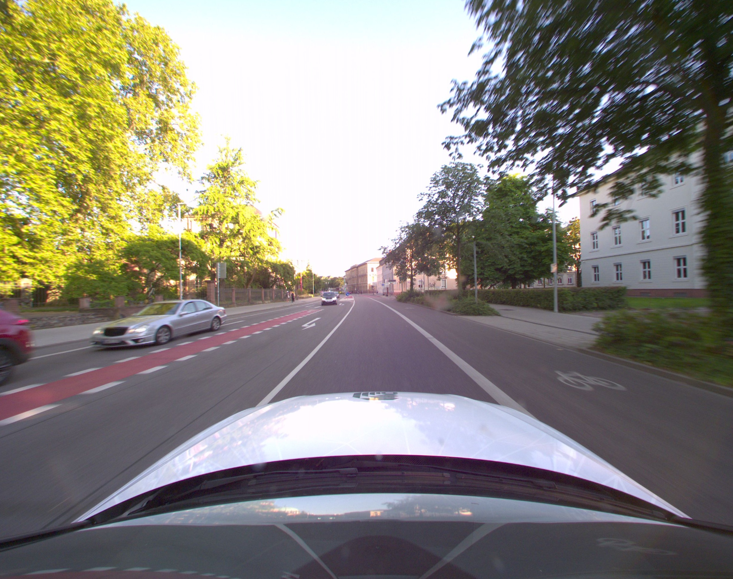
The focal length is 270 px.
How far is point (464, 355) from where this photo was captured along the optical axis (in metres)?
6.33

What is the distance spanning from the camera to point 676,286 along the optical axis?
80.4 ft

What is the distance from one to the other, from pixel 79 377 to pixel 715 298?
11.8m

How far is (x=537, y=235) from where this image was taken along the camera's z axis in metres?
26.5

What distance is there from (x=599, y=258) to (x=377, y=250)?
26.6 meters

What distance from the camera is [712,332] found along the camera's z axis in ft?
15.5

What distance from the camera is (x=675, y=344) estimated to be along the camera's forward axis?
520cm

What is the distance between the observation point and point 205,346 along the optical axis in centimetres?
821

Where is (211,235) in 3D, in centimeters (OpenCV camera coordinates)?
(-1852, -598, 3175)

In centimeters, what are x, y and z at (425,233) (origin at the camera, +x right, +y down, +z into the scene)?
(372, -377, 1905)

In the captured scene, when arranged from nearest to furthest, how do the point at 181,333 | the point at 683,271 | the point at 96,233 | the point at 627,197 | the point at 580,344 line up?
the point at 627,197, the point at 580,344, the point at 181,333, the point at 683,271, the point at 96,233

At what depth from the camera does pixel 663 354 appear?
16.7ft

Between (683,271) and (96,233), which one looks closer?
(683,271)

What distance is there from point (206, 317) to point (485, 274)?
27.2 m

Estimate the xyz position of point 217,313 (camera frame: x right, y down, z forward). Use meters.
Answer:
(-6.60, 1.08, 11.74)

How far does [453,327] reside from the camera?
11115mm

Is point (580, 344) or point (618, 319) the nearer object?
point (618, 319)

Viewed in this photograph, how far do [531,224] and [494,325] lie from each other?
2488 cm

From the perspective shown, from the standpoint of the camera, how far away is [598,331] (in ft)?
21.8

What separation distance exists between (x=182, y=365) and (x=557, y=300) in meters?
18.1

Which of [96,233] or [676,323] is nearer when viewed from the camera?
[676,323]

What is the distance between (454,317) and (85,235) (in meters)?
38.2

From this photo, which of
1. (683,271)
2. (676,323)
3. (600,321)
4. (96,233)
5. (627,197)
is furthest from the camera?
(96,233)
